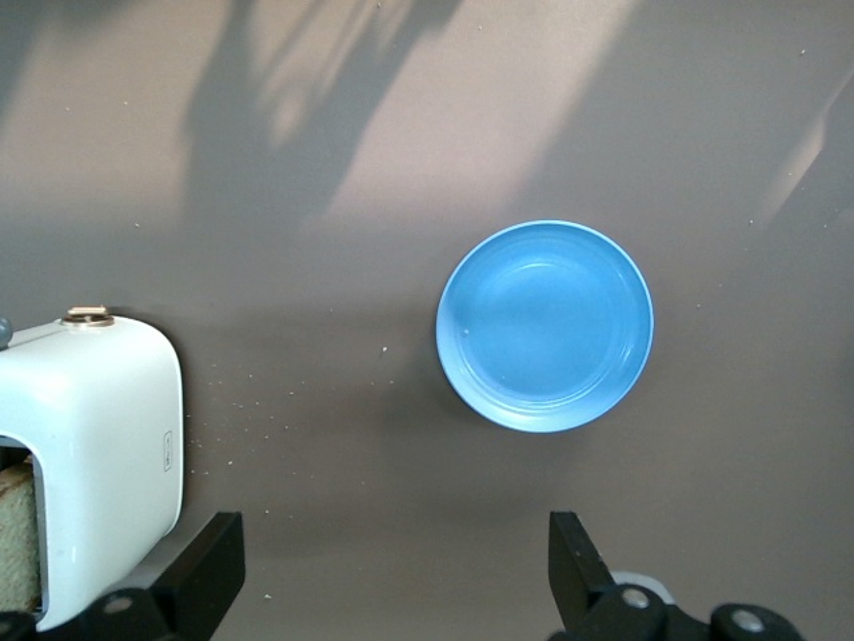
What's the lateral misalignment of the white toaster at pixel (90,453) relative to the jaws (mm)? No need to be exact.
left: 234 millimetres
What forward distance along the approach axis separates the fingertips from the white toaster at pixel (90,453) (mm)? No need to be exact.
198 millimetres
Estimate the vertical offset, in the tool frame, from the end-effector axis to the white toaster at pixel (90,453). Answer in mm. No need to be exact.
down: 46 millimetres
